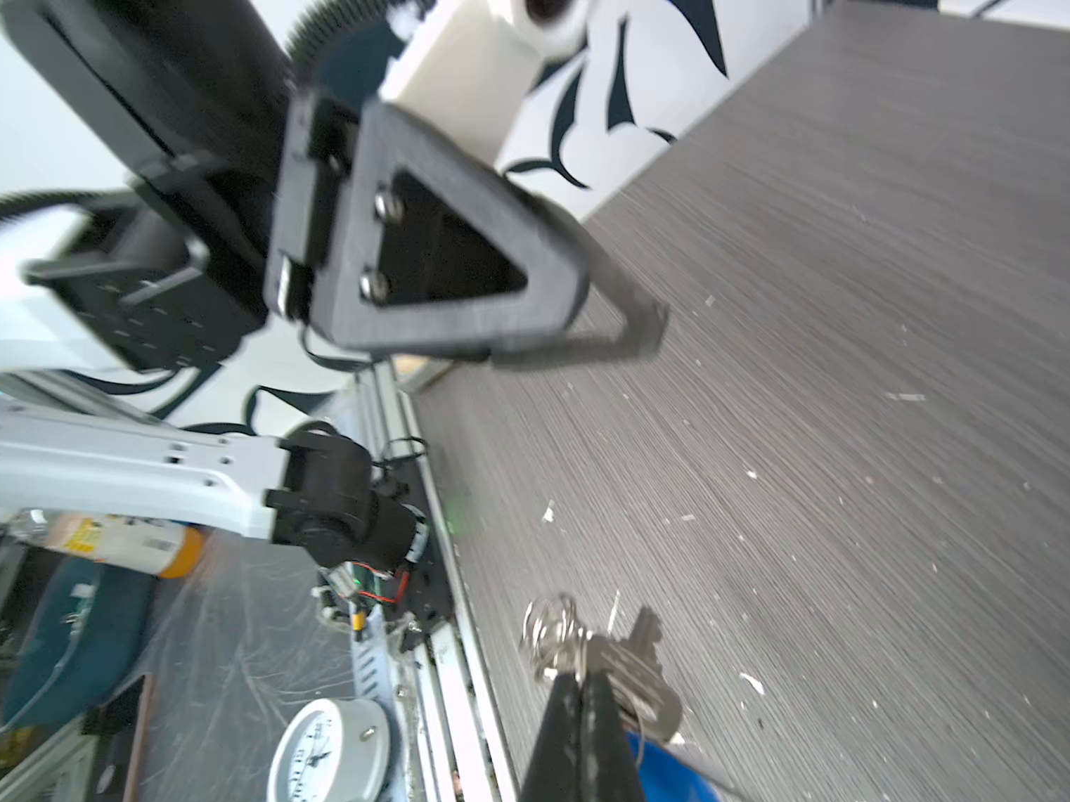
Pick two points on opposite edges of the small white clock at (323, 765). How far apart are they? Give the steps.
Real size ~ 9.4 cm
Endpoints: (273, 760), (386, 772)
Size in the image = sqrt((386 - 273)**2 + (772 - 760)**2) = 114 px
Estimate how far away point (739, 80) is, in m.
0.66
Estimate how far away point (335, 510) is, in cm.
37.4
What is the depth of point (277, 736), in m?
0.44
